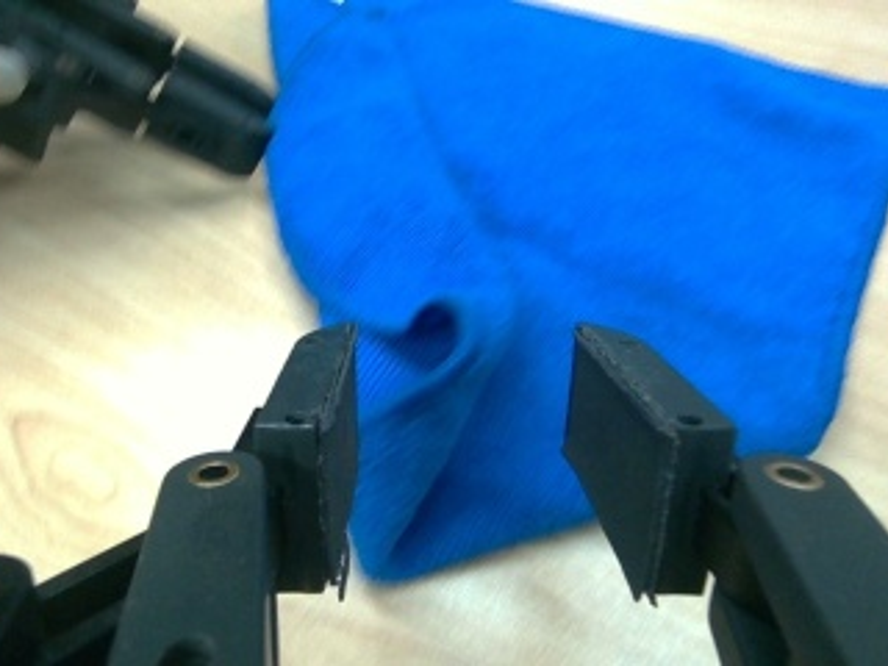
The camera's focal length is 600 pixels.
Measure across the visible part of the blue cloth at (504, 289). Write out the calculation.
Actual size: about 16.4 cm
Opposite edges: (312, 289), (861, 289)
Size in pixels = 861 - 312 = 549 px
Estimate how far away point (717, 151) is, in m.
0.219
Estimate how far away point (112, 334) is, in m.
0.194
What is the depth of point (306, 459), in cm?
7.1
